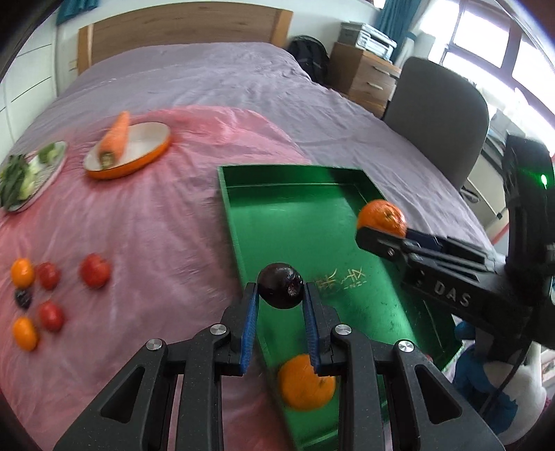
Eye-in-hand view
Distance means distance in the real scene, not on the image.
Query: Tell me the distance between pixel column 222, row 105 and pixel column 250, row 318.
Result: 51.3 centimetres
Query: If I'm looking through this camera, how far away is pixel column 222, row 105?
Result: 44.1 centimetres
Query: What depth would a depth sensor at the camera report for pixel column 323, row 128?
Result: 45.0 centimetres
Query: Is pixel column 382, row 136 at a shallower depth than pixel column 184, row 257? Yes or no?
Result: no
